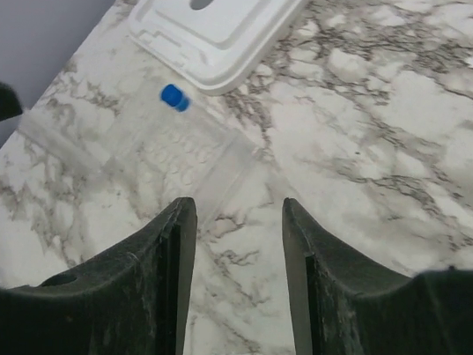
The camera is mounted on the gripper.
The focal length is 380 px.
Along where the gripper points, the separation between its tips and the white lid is twenty-three centimetres.
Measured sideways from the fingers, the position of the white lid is three centimetres left.
